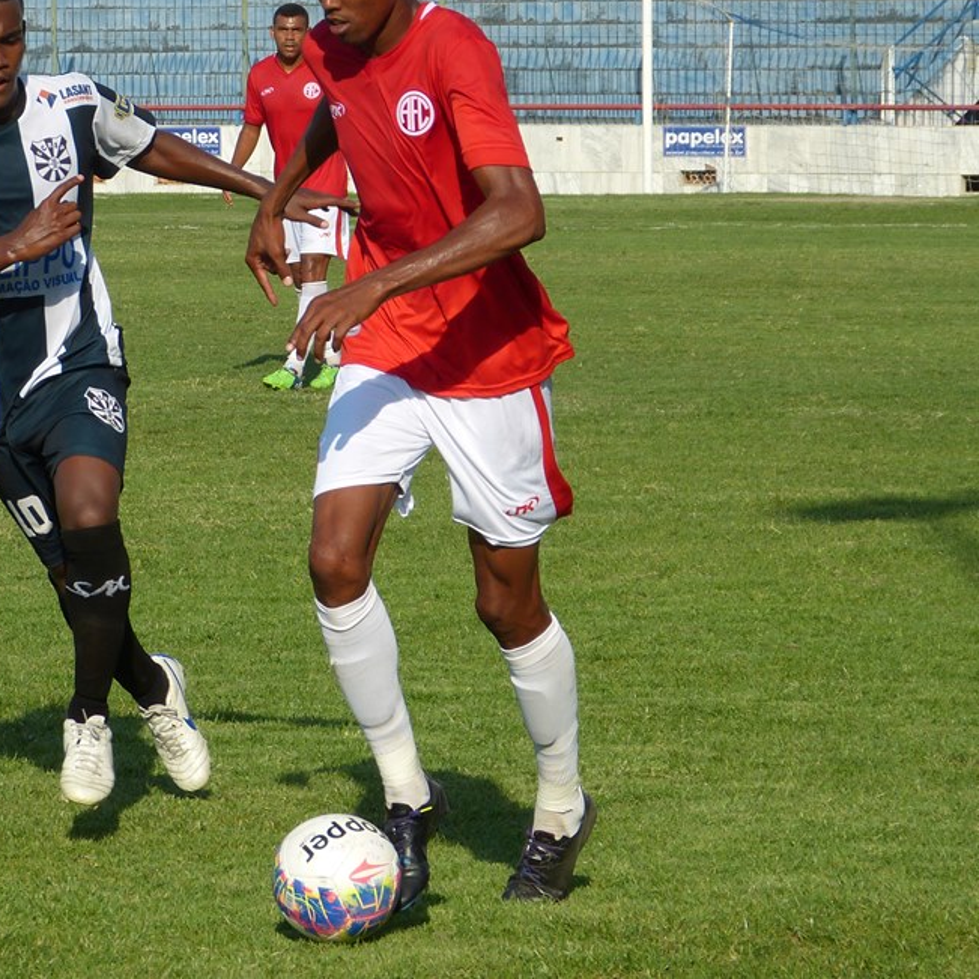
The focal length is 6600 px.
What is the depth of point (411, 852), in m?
11.900
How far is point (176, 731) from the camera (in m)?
13.550
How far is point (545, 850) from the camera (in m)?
12.030
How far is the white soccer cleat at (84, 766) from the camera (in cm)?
1295.0
